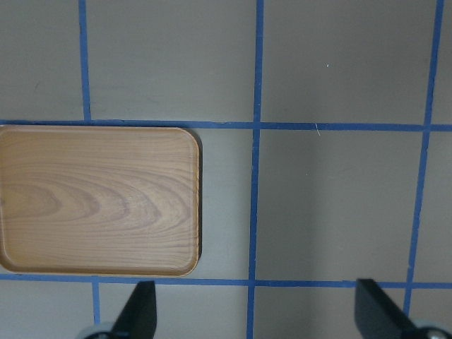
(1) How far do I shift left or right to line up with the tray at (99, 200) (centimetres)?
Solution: Left 20.2 centimetres.
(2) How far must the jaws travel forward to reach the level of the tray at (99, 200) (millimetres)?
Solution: 322 millimetres.
